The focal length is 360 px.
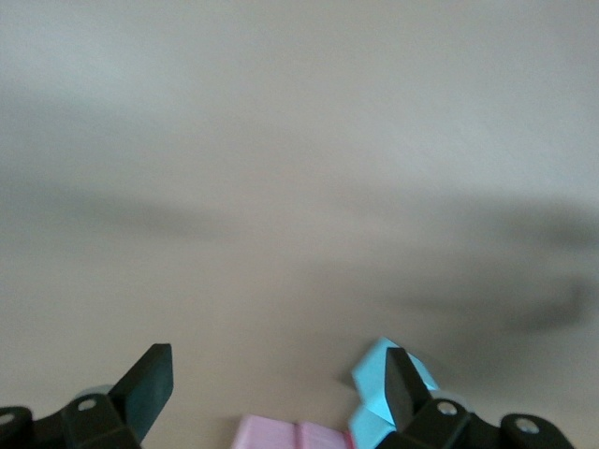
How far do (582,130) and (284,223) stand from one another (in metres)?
0.34

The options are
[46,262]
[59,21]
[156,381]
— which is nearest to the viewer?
[156,381]

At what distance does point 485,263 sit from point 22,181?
1.654 feet

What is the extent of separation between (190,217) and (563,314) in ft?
1.50

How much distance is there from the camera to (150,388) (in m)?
0.13

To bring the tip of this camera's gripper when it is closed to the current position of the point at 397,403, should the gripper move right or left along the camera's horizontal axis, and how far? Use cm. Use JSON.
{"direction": "right", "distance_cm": 4.5}

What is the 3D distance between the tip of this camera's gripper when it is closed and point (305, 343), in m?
0.28

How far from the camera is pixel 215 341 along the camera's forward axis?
1.379 feet

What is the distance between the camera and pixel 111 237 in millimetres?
381

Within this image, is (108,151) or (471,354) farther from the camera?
(471,354)

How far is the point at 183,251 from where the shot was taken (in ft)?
1.28

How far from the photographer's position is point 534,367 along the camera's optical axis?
45.7 cm

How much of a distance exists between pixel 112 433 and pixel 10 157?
382mm

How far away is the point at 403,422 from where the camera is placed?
119 mm

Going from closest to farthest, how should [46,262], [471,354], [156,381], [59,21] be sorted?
[156,381] < [59,21] < [46,262] < [471,354]

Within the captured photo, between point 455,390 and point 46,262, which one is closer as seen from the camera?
point 46,262

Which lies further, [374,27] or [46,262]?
[46,262]

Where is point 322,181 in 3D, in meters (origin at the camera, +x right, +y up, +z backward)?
(0.021, 0.050, -0.382)

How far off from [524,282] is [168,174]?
421mm

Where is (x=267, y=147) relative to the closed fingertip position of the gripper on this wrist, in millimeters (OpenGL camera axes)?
(-26, 145, -205)

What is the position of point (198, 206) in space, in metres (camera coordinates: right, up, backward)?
(-0.108, 0.023, -0.379)

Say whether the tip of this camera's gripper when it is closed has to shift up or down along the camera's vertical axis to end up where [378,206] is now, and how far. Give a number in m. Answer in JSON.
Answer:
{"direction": "up", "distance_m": 0.086}

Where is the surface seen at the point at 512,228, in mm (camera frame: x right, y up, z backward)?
(239, 0, -410)

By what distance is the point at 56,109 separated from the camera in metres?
0.35

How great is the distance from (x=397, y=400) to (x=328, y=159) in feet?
0.92

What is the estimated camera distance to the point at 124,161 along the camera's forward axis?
1.191 ft

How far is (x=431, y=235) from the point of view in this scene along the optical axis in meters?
0.41
